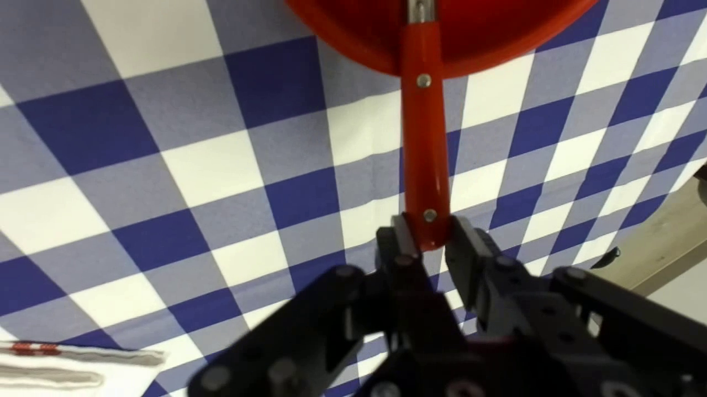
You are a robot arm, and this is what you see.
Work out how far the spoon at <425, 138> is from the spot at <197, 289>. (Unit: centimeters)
approx. 19.8 cm
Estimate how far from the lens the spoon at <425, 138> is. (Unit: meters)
approx. 0.161 m
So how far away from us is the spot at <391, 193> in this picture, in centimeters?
approx. 27.8 cm
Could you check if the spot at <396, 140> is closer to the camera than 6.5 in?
no
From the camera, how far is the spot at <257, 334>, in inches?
approx. 3.7 in
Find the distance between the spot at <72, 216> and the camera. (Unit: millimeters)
approx. 211 mm
